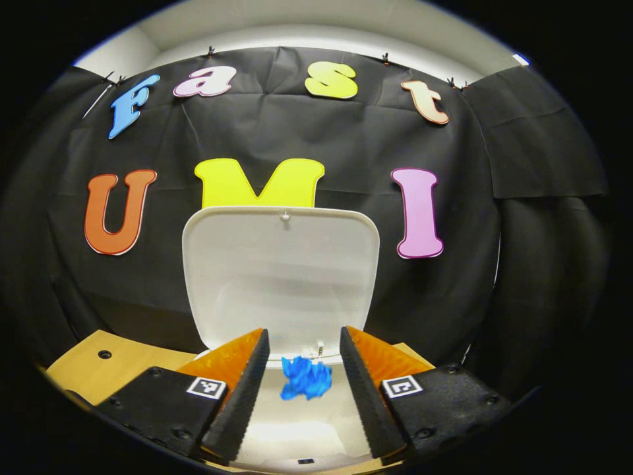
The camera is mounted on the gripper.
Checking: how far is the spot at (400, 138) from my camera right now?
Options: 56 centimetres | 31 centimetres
56 centimetres
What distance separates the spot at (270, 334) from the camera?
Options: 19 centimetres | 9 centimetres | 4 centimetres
19 centimetres
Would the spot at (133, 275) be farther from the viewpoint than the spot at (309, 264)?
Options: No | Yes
Yes
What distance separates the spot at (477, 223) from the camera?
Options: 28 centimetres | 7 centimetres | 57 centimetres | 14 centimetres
57 centimetres
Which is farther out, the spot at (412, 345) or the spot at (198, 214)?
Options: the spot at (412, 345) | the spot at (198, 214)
the spot at (412, 345)
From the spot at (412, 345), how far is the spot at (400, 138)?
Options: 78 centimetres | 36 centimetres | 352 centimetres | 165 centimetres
78 centimetres
